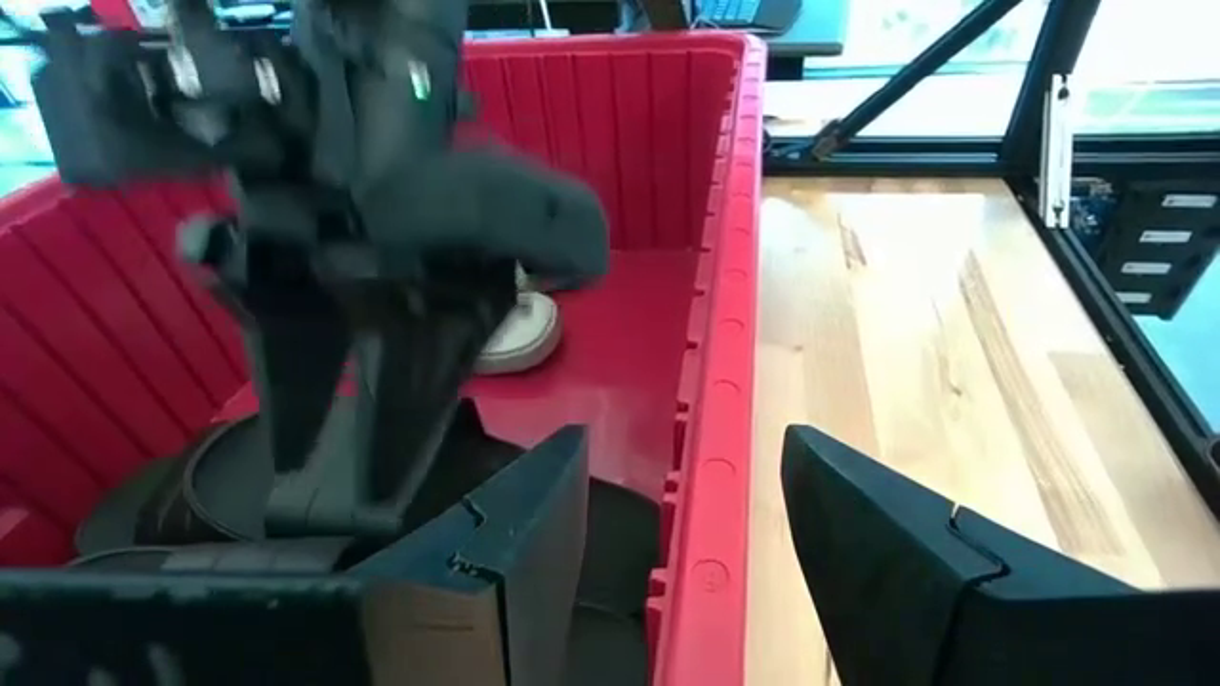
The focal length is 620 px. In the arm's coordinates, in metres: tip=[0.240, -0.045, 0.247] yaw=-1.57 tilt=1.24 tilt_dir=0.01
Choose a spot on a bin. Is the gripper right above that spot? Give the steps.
Bin: pixel (734, 227)
Where the gripper would land: (668, 611)
Offset right in the picture ~ 0.041 m
Offset up in the picture ~ 0.177 m
Picture right, in the arm's axes = (cos(yaw), sin(yaw)) = (cos(-1.57), sin(-1.57)) = (0.001, -1.000)
Picture up, in the arm's axes = (-sin(yaw), cos(yaw)) = (1.000, 0.001)
Move = offset right * picture right + offset up * picture up = 0.041 * (0.001, -1.000) + 0.177 * (1.000, 0.001) = (0.177, -0.041) m
New position = tip + move = (0.240, -0.045) + (0.177, -0.041) = (0.417, -0.086) m
Distance to move = sqrt(0.177**2 + (-0.041)**2) = 0.182 m
Lined up (within 0.02 m)? 0.182 >= 0.02, so no
